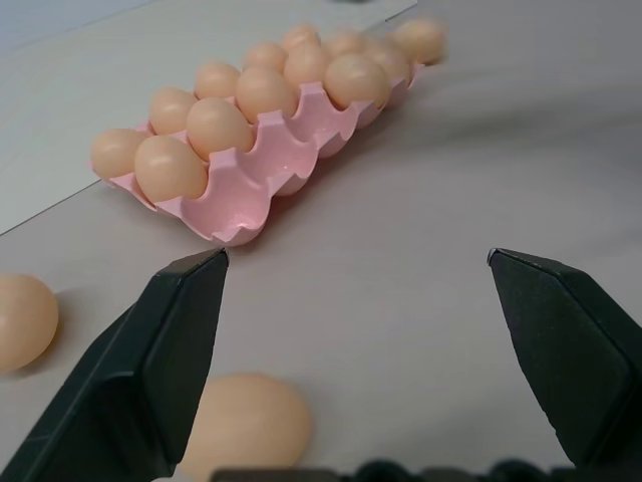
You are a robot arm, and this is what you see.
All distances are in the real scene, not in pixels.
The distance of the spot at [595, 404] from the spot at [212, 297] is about 7.6 centimeters.
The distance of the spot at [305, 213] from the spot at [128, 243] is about 11.1 centimeters.
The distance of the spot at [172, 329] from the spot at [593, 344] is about 7.1 centimeters.
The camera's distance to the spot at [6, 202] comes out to 28.6 centimeters.
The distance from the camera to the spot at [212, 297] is 8.9 centimeters.
